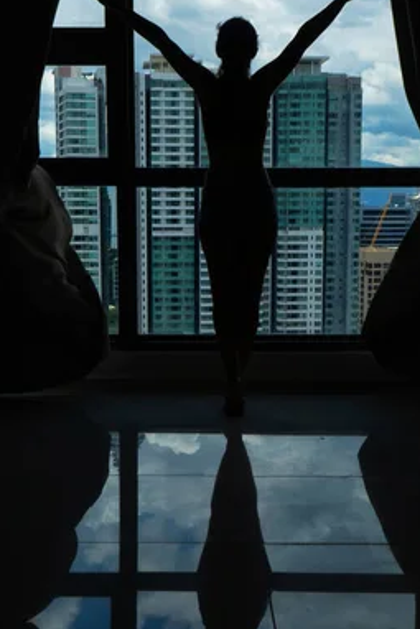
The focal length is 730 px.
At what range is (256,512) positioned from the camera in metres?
1.55

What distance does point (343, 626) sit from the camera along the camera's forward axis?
106 cm

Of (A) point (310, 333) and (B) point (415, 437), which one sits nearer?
(B) point (415, 437)

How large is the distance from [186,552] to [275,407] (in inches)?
49.0

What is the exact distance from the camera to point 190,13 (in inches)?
112

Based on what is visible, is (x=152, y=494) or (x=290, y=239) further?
(x=290, y=239)

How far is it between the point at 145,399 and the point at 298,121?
130 cm

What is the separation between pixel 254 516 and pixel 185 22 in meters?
2.04

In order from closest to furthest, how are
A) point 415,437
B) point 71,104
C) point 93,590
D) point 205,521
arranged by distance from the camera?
point 93,590
point 205,521
point 415,437
point 71,104

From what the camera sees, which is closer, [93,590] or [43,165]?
[93,590]

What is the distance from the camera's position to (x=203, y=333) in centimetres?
309

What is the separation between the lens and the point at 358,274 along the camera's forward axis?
3.09 meters

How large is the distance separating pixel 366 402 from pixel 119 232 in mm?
1213

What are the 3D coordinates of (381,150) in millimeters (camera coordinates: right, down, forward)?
(698, -668, 2968)

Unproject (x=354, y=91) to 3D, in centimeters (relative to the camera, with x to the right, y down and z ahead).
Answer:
(59, -91, 297)

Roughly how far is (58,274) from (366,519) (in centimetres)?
136

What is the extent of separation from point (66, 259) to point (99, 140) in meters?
0.66

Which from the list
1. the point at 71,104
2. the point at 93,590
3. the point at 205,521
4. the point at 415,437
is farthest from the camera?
the point at 71,104

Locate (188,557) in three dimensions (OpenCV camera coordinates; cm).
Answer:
(-4, 44, 132)

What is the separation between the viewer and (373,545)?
1363 millimetres

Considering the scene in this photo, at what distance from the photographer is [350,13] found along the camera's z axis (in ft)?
9.22

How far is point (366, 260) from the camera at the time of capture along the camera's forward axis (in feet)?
9.99

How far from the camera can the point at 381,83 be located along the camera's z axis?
2912 mm
